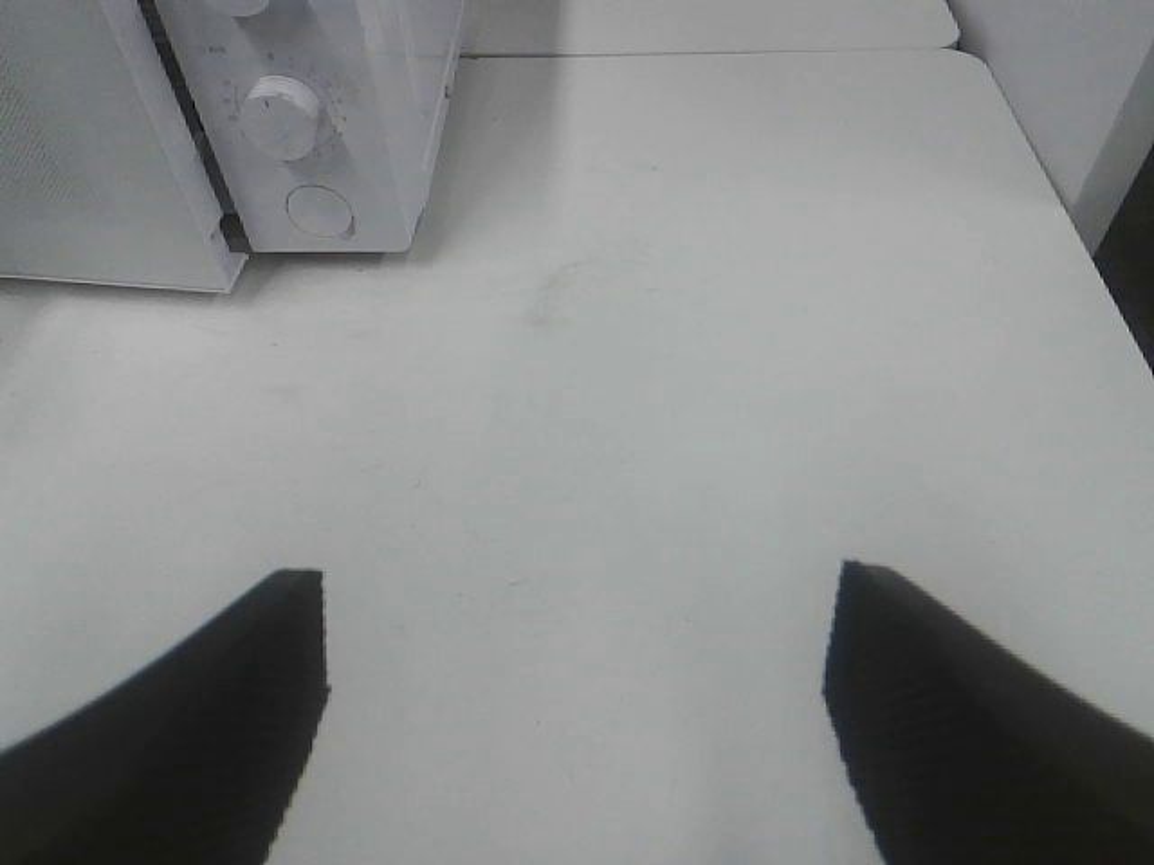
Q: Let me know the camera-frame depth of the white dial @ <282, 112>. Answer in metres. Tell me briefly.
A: 0.435 metres.
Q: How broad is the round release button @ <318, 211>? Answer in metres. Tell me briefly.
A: About 0.037 metres across.
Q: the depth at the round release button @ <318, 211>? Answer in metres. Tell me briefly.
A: Maybe 0.500 metres.
